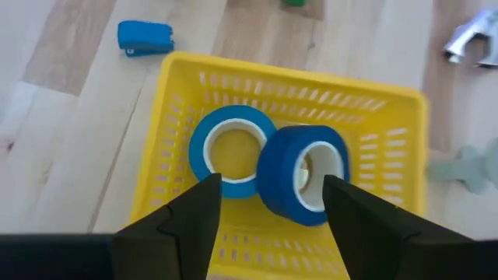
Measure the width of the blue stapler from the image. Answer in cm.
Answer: 2.5 cm
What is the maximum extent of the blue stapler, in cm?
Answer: 3.8 cm
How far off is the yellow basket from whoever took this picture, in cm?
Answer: 15.7 cm
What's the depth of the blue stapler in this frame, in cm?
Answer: 18.2 cm
